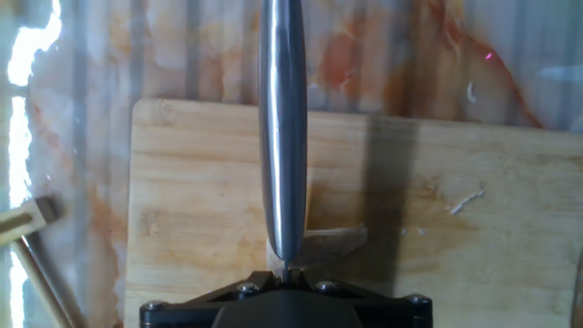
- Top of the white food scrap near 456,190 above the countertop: 1.7 cm.
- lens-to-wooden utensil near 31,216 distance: 29.1 cm.
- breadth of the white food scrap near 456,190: 2.6 cm.
